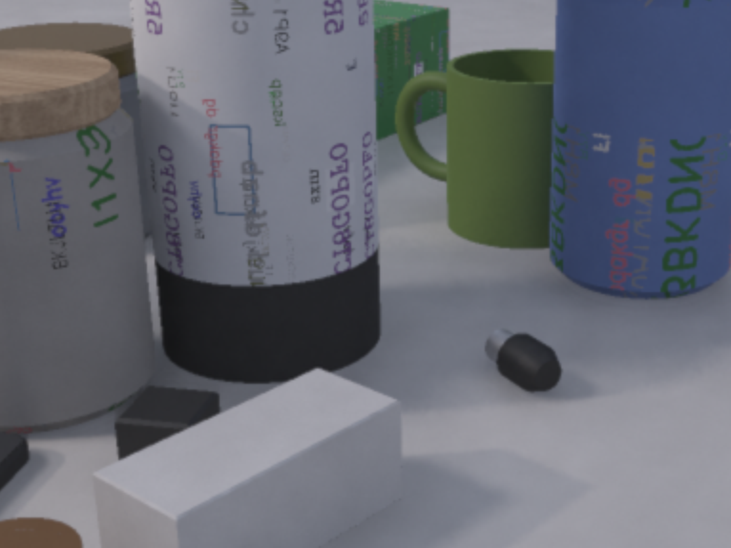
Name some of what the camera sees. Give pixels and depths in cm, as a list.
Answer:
- mug (491, 144): 60.0 cm
- jar (18, 235): 42.7 cm

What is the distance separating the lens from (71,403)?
0.454 m

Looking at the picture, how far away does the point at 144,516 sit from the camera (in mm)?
350

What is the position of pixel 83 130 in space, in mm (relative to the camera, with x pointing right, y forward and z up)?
(-93, 433, 47)

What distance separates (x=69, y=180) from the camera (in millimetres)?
429

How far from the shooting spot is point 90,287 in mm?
445

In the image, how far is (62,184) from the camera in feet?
1.402

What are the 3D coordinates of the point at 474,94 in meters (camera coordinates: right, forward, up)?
(0.051, 0.597, 0.084)

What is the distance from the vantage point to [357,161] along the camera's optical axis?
1.566 feet

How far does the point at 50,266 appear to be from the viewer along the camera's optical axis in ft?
1.424

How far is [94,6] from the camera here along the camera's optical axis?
1.240 meters
